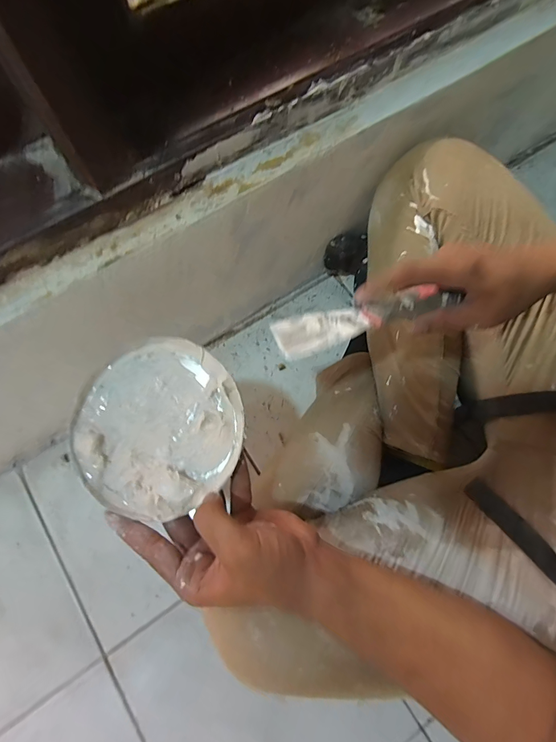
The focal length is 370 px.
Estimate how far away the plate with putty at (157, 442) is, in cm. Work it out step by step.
Edge pixels: (157, 338), (157, 523)
Real span across the view ≈ 16.0 cm
Span in the image = 523 − 338 = 185 px
Depth = focal length × real span ÷ span in the image = 370 × 16.0 ÷ 185 = 32.0 cm
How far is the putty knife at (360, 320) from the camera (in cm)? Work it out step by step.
Edge pixels: (276, 343), (461, 297)
Real span across the view ≈ 17.3 cm
Span in the image = √((461 − 276)² + (343 − 297)²) = 191 px
Depth = focal length × real span ÷ span in the image = 370 × 17.3 ÷ 191 = 33.5 cm
